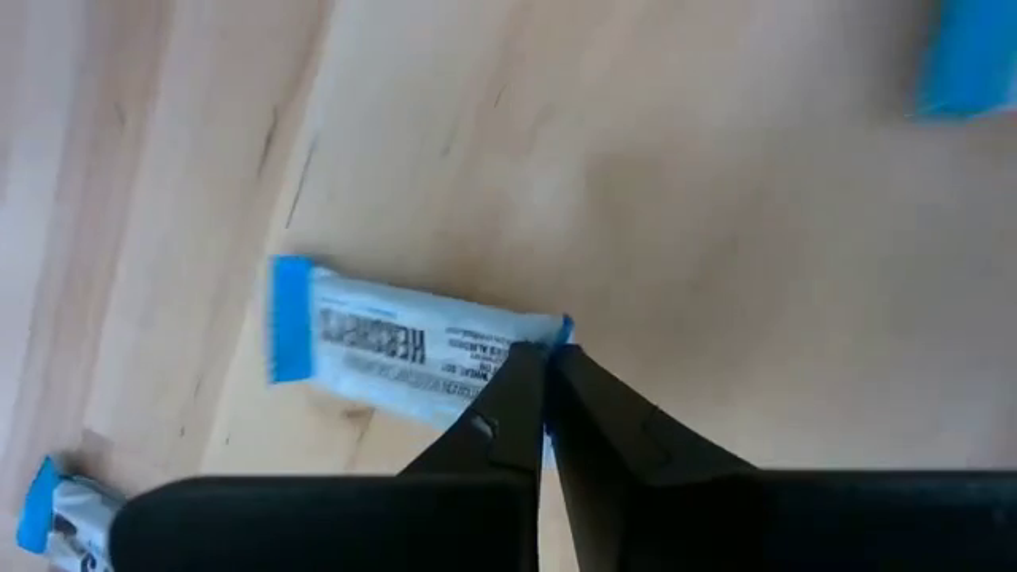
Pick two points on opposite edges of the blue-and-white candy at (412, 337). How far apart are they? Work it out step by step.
Physical size ≈ 3.1 cm
Edge pixels: (395, 412), (423, 293)
Size in the image = sqrt((423 - 395)^2 + (412 - 293)^2) = 122 px
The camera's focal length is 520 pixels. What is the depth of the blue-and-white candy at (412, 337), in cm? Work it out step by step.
Depth = focal length * physical size / size in the image = 520 * 3.1 / 122 = 13.2 cm
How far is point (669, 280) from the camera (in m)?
0.121
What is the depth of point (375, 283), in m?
0.131
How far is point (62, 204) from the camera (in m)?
0.152
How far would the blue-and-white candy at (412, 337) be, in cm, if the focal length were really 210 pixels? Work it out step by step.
Depth = focal length * physical size / size in the image = 210 * 3.1 / 122 = 5.3 cm
